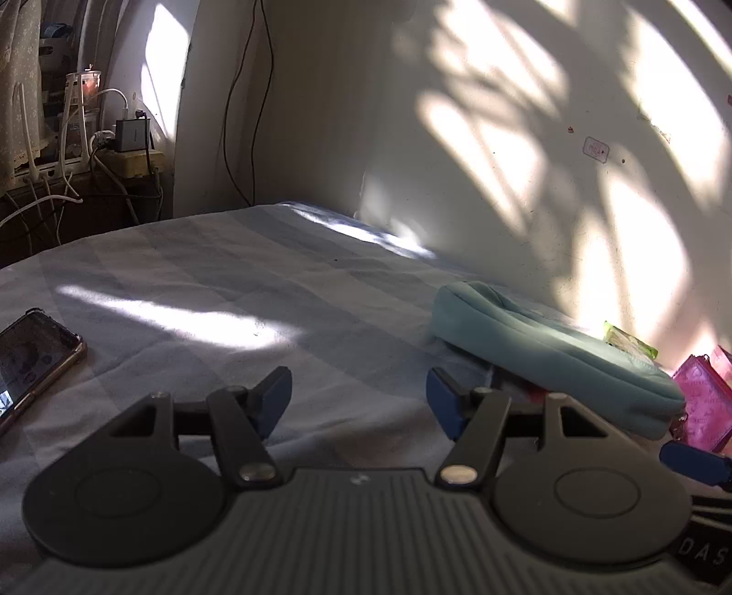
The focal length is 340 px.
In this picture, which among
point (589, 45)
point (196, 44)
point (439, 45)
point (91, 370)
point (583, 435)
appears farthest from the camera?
point (196, 44)

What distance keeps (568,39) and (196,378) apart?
0.528 m

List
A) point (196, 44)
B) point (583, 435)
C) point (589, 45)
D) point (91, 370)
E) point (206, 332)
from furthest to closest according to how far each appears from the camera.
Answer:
point (196, 44) > point (589, 45) > point (206, 332) > point (91, 370) > point (583, 435)

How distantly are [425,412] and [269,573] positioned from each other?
168mm

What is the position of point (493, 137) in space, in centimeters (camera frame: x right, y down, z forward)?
(17.5, -20.2, 38.5)

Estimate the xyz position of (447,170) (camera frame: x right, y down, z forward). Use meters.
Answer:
(0.122, -0.169, 0.434)

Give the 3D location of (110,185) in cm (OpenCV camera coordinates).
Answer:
(-39.8, -17.5, 42.4)

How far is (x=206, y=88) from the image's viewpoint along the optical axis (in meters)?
0.467

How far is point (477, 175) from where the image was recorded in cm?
41.5

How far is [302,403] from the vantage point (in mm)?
186

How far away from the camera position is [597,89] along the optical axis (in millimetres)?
287

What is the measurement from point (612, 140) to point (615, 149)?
1.2 centimetres

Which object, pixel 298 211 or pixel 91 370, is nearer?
pixel 91 370

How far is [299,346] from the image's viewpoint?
0.757ft

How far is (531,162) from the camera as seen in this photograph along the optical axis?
1.217ft

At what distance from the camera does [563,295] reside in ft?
1.325

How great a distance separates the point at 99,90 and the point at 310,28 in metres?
0.588

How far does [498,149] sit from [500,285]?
0.593ft

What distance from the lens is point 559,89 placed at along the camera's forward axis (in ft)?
1.033

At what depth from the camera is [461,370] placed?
0.784ft

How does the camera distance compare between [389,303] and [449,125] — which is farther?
[449,125]

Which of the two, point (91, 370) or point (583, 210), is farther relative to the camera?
point (583, 210)

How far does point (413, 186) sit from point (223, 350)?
360 mm
